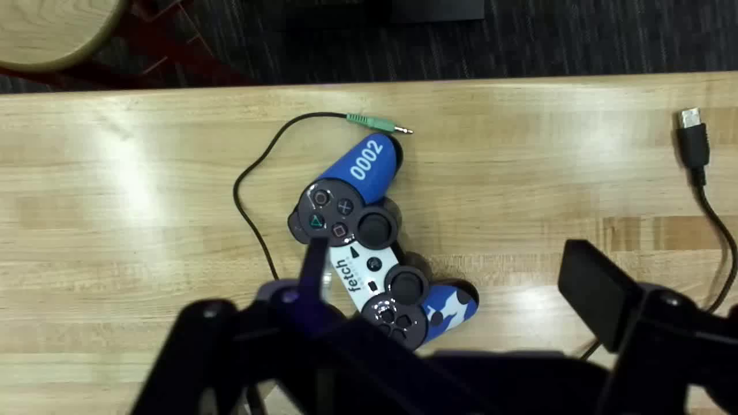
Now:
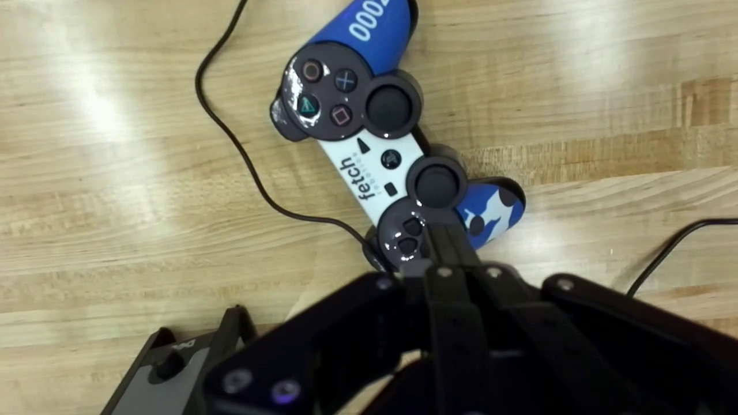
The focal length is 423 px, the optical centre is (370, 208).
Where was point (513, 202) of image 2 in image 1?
[468, 301]
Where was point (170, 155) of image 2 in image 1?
[207, 240]
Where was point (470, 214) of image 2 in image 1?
[432, 310]
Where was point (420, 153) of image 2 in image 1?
[396, 261]
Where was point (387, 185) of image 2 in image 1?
[370, 283]
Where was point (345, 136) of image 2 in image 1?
[341, 244]
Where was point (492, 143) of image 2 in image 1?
[456, 251]
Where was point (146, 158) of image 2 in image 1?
[188, 241]
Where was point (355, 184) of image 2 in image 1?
[346, 279]
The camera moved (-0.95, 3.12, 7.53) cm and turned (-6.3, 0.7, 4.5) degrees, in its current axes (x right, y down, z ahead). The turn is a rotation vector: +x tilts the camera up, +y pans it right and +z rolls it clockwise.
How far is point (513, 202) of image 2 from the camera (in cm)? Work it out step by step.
Same point in image 1: (468, 301)
Lens distortion: small
With the camera's turn undone = (468, 301) rotated by (6.3, -0.7, -4.5) degrees = (466, 246)
Parallax in x = 466 - 513 = -47 px
Pixels from centre = 466 - 370 = 96 px
Depth = (focal length * move right - pixels from centre * move ahead) / parallax = (423 * (-0.95) - 96 * 7.53) / (-47) = (-401.85 - 722.88) / (-47) = -1124.73 / (-47) = 23.9 cm
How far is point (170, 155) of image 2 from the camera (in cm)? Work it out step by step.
Same point in image 1: (207, 240)
Lens distortion: small
With the camera's turn undone = (207, 240) rotated by (6.3, -0.7, -4.5) degrees = (203, 206)
Parallax in y = 206 - 155 = 51 px
Pixels from centre = 206 - 208 = -2 px
Depth = (focal length * move down - pixels from centre * move ahead) / parallax = (423 * 3.12 - (-2) * 7.53) / 51 = (1319.76 - (-15.06)) / 51 = 1334.82 / 51 = 26.2 cm
